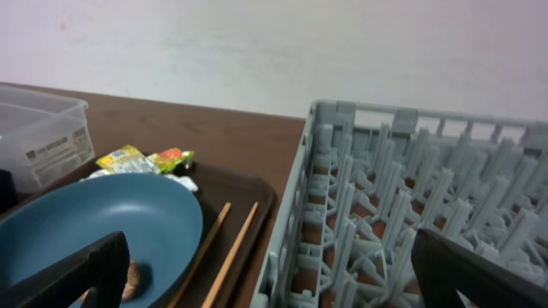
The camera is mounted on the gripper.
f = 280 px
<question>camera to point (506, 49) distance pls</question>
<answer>18.6 inches</answer>
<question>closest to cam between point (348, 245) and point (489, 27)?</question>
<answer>point (348, 245)</answer>
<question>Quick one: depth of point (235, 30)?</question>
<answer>22.6 inches</answer>
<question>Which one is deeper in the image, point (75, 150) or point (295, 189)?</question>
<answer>point (75, 150)</answer>
